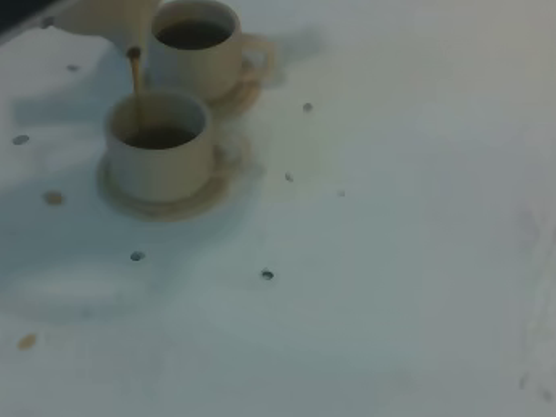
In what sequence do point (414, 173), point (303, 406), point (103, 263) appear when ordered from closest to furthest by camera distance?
point (303, 406) → point (103, 263) → point (414, 173)

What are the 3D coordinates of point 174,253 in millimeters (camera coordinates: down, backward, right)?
(24, -513, -54)

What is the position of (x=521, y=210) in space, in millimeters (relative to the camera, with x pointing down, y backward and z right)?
(1, -549, 132)

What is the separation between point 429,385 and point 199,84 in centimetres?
23.3

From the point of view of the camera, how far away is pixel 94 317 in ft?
1.573

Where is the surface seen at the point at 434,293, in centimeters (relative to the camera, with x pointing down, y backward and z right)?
(4.3, -50.2, 7.9)

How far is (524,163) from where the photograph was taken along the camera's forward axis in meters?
0.576

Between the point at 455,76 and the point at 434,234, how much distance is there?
14.2 centimetres

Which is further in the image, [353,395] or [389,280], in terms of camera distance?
[389,280]

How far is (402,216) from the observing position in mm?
541

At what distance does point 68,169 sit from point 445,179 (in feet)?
0.701

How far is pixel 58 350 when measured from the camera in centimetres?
46.4

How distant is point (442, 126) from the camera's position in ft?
1.958

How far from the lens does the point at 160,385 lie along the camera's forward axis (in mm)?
453

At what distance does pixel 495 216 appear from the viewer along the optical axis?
1.784ft

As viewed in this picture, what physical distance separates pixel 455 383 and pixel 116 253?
184 mm

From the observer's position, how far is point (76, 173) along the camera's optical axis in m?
0.554

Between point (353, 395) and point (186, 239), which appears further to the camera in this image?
point (186, 239)

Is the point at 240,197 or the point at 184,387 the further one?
the point at 240,197

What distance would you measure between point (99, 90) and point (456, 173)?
0.732 feet

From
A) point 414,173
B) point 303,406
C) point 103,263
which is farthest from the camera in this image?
point 414,173

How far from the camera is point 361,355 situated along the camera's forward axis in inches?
18.60
